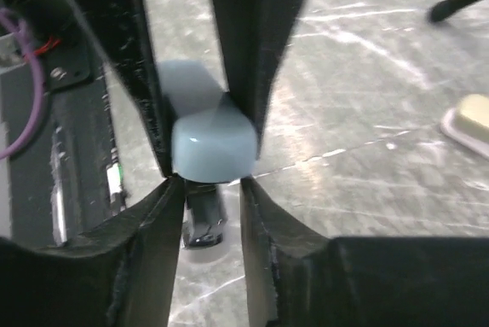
the tripod lateral side: Right.
depth reading for the tripod: 0.312 m.
